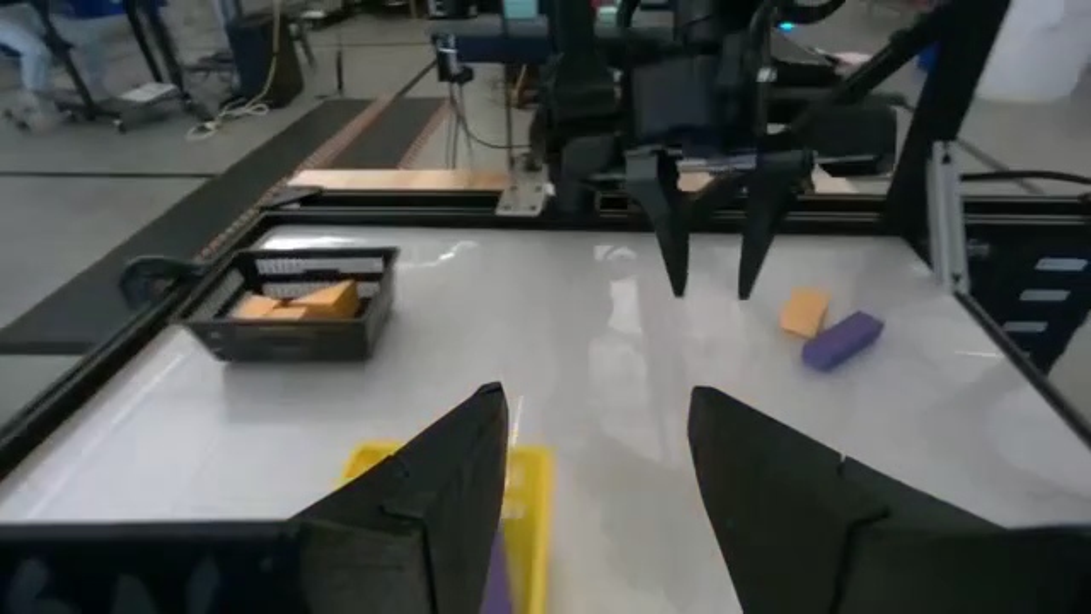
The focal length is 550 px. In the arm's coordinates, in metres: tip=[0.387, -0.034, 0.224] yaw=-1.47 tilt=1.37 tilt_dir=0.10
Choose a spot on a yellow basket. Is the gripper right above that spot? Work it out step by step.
Yellow basket: at (529, 488)
Spot straight below the gripper: below the image
Gap right in the image ~ -0.024 m
Gap up in the image ~ 0.140 m
Image right, in the arm's axes = (cos(yaw), sin(yaw)) = (cos(-1.47), sin(-1.47)) = (0.101, -0.995)
Image up, in the arm's axes = (-sin(yaw), cos(yaw)) = (0.995, 0.101)
Move = gap right * image right + gap up * image up = -0.024 * (0.101, -0.995) + 0.140 * (0.995, 0.101) = (0.137, 0.038) m
Goal = tip + move = (0.387, -0.034) + (0.137, 0.038) = (0.524, 0.004) m
Length of the move = sqrt(0.137**2 + 0.038**2) = 0.142 m
Lined up (within 0.02 m)? 0.142 >= 0.02, so no
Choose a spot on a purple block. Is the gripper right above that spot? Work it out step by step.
Purple block: at (849, 335)
Spot straight below the gripper: below the image
Gap right in the image ~ 0.246 m
Gap up in the image ~ 0.312 m
Image right, in the arm's axes = (cos(yaw), sin(yaw)) = (cos(-1.47), sin(-1.47)) = (0.101, -0.995)
Image up, in the arm's axes = (-sin(yaw), cos(yaw)) = (0.995, 0.101)
Move = gap right * image right + gap up * image up = 0.246 * (0.101, -0.995) + 0.312 * (0.995, 0.101) = (0.335, -0.213) m
Goal = tip + move = (0.387, -0.034) + (0.335, -0.213) = (0.722, -0.247) m
Length of the move = sqrt(0.335**2 + (-0.213)**2) = 0.397 m
Lined up (within 0.02 m)? 0.397 >= 0.02, so no
